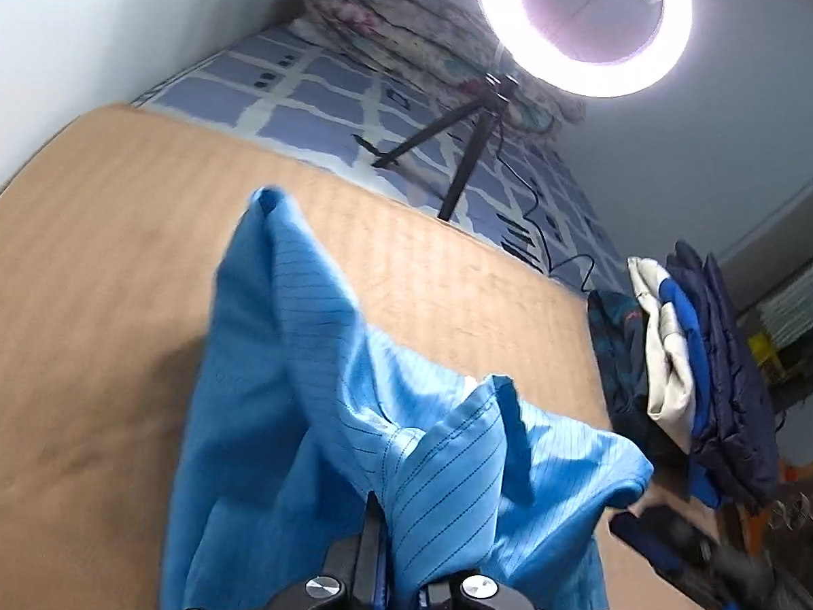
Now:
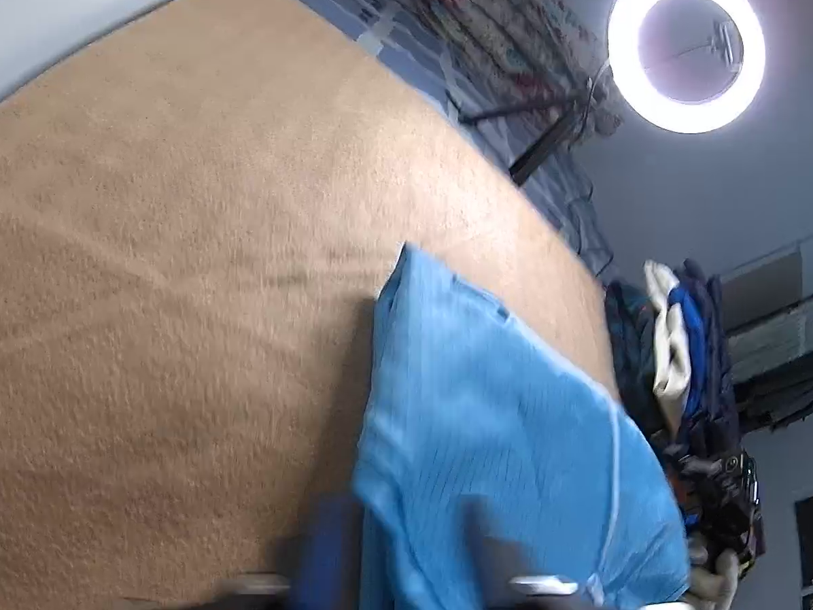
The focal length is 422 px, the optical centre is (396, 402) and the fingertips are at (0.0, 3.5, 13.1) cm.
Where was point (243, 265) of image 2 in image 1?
[46, 462]
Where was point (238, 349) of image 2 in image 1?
[35, 546]
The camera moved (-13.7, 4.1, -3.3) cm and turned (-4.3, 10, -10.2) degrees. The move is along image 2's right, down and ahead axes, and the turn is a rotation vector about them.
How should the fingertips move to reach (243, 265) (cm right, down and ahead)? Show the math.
Same point in image 1: (46, 462)
Lens distortion: too large to triangulate
Depth ≈ 15.6 cm
Right of the camera ≈ -6.2 cm
Down from the camera ≈ -5.5 cm
Offset = (right, down, depth) - fingertips = (-6.2, -5.5, 15.6) - (0.0, 3.5, 13.1) = (-6.2, -9.0, 2.5) cm
Between the fingers? no
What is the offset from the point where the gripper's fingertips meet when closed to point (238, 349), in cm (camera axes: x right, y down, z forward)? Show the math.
Same point in image 1: (35, 546)
Lens distortion: too large to triangulate
Depth ≈ 14.3 cm
Right of the camera ≈ -5.6 cm
Down from the camera ≈ -1.9 cm
Offset = (right, down, depth) - fingertips = (-5.6, -1.9, 14.3) - (0.0, 3.5, 13.1) = (-5.6, -5.4, 1.2) cm
Between the fingers? no
